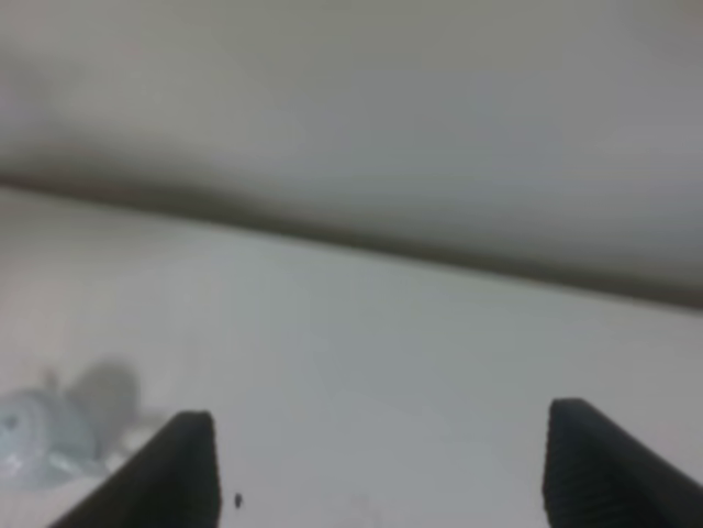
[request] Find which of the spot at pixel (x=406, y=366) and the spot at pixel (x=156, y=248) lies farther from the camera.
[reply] The spot at pixel (x=156, y=248) is further away.
